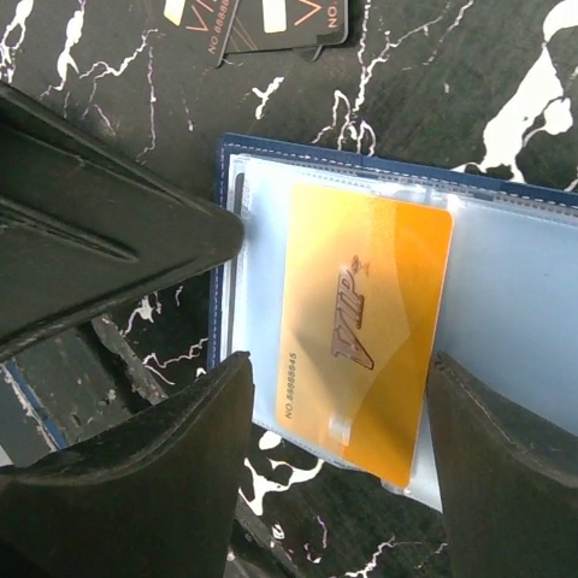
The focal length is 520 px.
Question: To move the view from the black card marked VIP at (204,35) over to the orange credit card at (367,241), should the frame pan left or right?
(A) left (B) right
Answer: (B) right

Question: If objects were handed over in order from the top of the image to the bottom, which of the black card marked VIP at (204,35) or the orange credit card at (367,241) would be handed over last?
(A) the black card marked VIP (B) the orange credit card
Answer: (B) the orange credit card

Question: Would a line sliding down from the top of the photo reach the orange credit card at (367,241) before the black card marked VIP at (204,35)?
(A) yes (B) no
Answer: (B) no

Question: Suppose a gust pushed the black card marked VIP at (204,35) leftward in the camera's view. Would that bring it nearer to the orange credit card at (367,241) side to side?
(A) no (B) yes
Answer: (A) no

